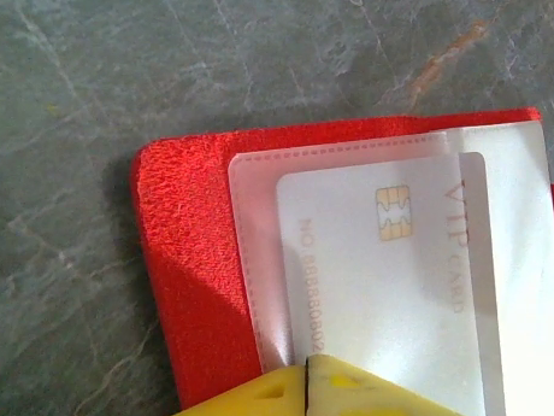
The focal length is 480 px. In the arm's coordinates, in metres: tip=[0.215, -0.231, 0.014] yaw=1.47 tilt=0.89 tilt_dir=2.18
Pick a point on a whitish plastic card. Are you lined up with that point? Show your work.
Whitish plastic card: pixel (375, 293)
Where the gripper would land if it went straight down: (293, 377)
Gap right in the image ≈ 0.015 m
Gap up in the image ≈ 0.017 m
Image right, in the arm's axes = (cos(yaw), sin(yaw)) = (cos(1.47), sin(1.47)) = (0.101, 0.995)
Image up, in the arm's axes = (-sin(yaw), cos(yaw)) = (-0.995, 0.101)
Move = gap right × image right + gap up × image up = 0.015 × (0.101, 0.995) + 0.017 × (-0.995, 0.101) = (-0.015, 0.017) m
Goal = tip + move = (0.215, -0.231) + (-0.015, 0.017) = (0.200, -0.214) m
Distance to move = √((-0.015)² + 0.017²) = 0.023 m
Lined up (within 0.02 m)? 0.023 ≥ 0.02, so no
